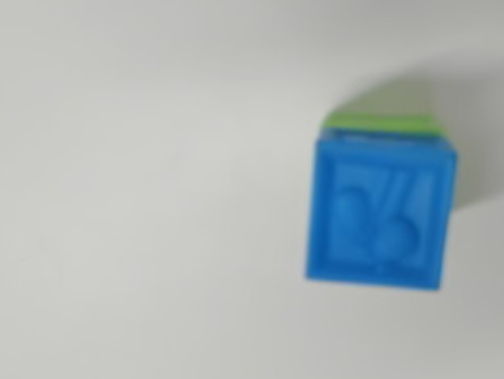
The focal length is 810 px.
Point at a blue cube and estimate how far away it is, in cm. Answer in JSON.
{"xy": [384, 187], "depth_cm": 30.8}
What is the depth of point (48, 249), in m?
0.426
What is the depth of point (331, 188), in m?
0.308
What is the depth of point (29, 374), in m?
0.447
